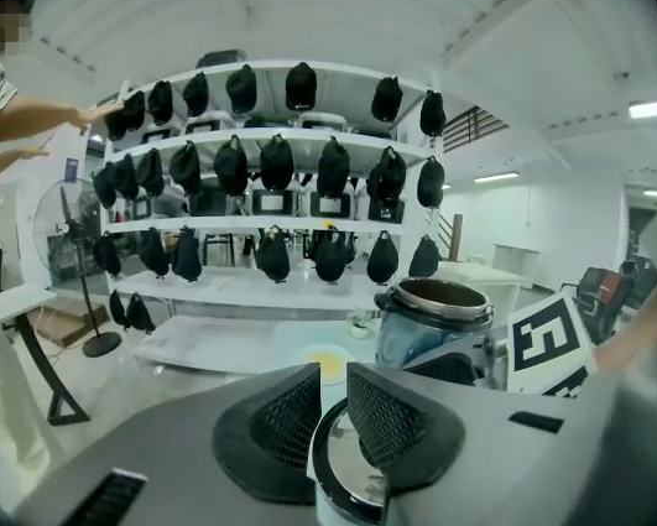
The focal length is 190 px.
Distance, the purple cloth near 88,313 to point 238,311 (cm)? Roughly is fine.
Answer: Not in the image
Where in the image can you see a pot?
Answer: 432,324
